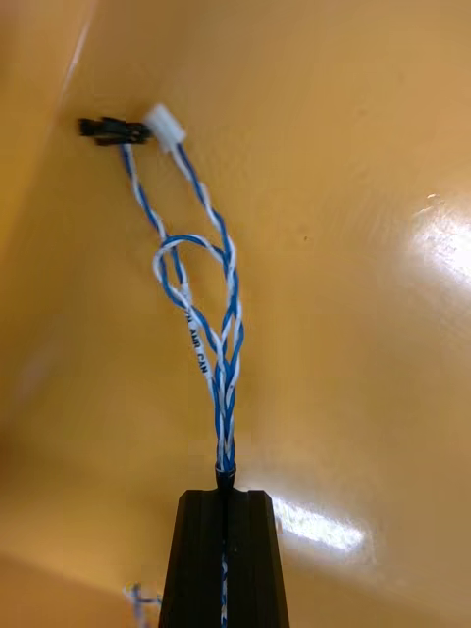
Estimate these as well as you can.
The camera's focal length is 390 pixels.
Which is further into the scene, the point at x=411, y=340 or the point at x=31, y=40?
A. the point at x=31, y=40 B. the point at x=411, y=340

B

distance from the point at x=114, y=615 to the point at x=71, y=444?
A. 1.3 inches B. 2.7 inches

B

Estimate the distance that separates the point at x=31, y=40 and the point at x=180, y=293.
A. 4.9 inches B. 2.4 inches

B

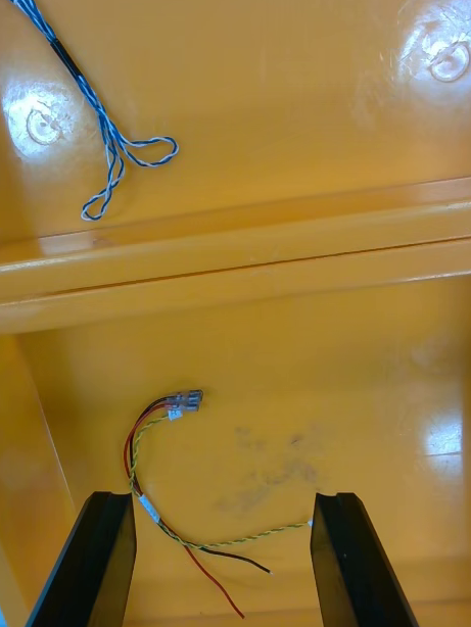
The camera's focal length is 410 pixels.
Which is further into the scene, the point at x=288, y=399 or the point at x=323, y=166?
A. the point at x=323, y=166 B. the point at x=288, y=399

B

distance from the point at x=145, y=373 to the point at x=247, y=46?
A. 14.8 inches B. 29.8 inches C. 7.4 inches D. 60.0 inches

C

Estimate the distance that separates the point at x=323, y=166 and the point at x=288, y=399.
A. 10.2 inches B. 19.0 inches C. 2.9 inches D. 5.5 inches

D

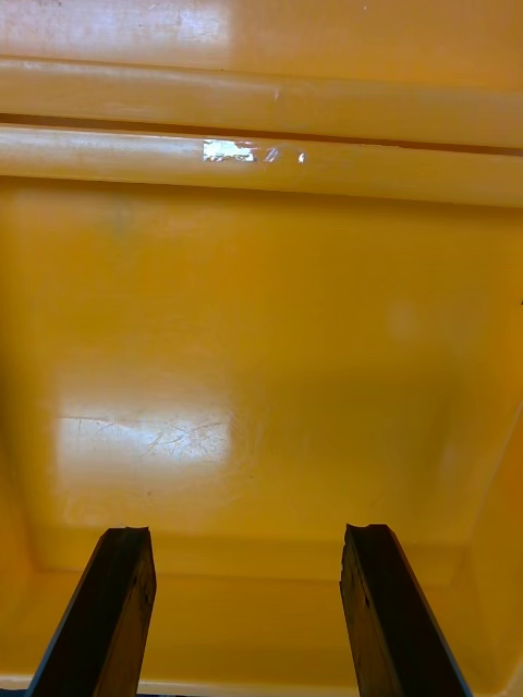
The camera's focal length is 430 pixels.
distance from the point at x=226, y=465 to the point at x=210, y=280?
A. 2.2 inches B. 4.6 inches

B

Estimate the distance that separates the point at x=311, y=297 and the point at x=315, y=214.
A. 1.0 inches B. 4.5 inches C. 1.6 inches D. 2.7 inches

C

